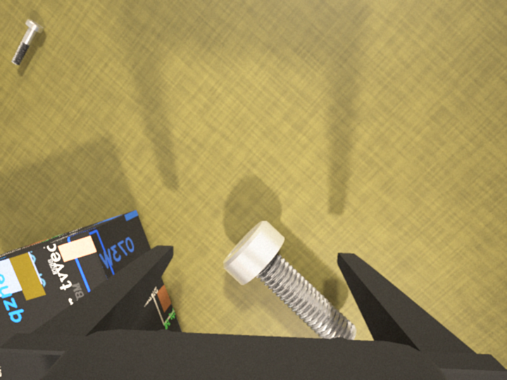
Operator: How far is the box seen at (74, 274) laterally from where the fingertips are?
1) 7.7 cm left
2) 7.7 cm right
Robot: 1)
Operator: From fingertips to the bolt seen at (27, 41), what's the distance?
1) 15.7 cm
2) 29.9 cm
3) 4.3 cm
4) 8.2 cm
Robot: 1)
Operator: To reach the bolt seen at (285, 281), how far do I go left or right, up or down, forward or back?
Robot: 1.4 cm right, 1.4 cm down, 0.1 cm forward
